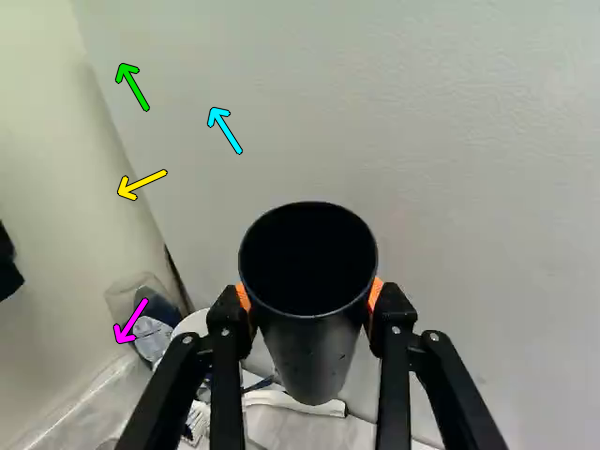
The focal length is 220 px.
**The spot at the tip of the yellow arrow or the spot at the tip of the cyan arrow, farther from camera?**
Of the spot at the tip of the yellow arrow and the spot at the tip of the cyan arrow, the one farther from the camera is the spot at the tip of the yellow arrow.

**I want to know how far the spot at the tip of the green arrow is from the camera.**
In this image, the depth of the spot at the tip of the green arrow is roughly 27.6 centimeters.

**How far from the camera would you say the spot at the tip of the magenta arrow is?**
The spot at the tip of the magenta arrow appears at a camera distance of 40.5 centimeters.

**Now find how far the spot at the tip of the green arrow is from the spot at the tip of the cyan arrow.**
The actual distance between the spot at the tip of the cyan arrow and the spot at the tip of the green arrow is close to 15.7 centimeters.

